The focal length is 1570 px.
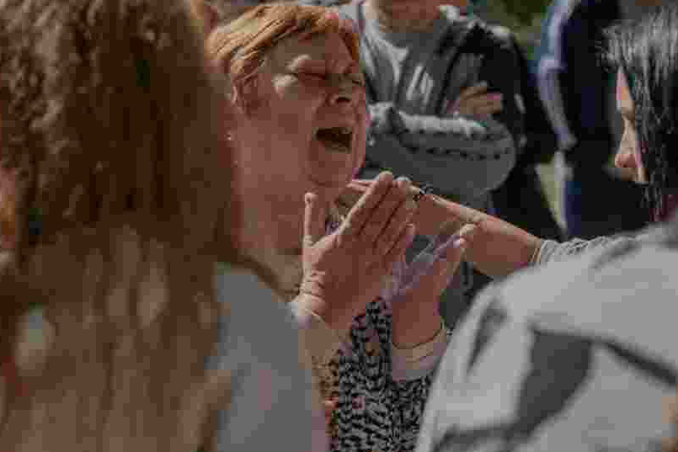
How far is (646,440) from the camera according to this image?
1591mm

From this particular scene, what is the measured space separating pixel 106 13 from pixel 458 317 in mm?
3071

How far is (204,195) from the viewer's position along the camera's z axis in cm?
198

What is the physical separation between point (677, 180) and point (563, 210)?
4315 mm

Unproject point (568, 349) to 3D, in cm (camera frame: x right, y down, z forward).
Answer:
(24, 13, 163)

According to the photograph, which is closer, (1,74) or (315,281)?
(1,74)

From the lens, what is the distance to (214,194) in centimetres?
200

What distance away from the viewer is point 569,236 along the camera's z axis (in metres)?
7.18

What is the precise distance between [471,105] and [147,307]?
10.8 feet

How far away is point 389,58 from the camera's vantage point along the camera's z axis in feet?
17.1

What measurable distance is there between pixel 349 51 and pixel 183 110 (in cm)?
185

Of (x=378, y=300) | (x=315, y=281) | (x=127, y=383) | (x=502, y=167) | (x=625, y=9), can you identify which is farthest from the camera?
(x=625, y=9)

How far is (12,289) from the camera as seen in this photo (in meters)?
1.90

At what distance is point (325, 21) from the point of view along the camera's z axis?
3745 millimetres

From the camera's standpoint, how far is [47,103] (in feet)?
6.27

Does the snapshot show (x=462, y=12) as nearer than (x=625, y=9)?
Yes

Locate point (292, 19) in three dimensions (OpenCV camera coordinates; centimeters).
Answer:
(-11, -48, 370)

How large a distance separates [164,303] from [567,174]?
5.47 meters

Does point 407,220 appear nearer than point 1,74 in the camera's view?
No

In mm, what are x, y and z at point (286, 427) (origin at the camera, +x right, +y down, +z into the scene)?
(-66, 255, 1997)

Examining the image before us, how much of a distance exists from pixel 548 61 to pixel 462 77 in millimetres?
1969

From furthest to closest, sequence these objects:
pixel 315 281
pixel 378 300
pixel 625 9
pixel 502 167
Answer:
1. pixel 625 9
2. pixel 502 167
3. pixel 378 300
4. pixel 315 281

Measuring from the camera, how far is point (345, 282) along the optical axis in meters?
2.96
